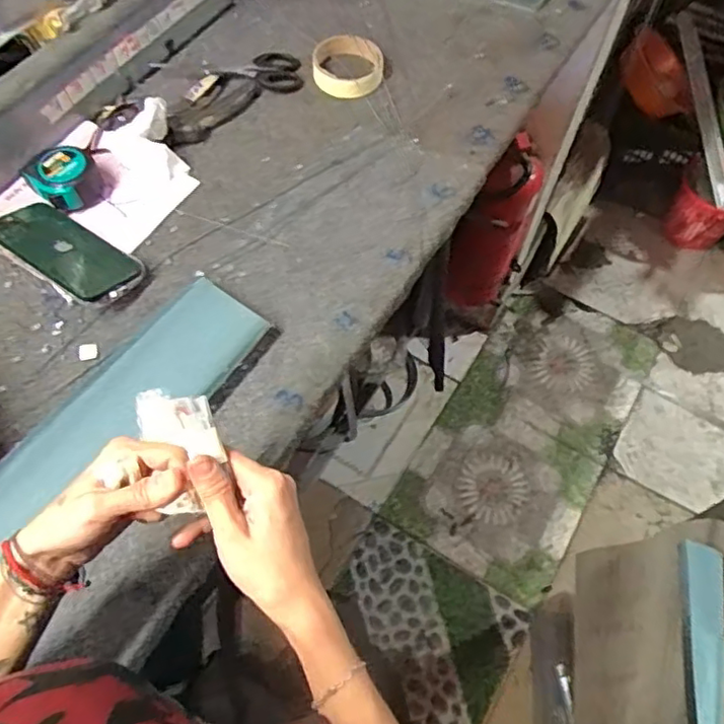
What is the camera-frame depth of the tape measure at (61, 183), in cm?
68.0
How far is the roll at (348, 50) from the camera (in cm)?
79.7
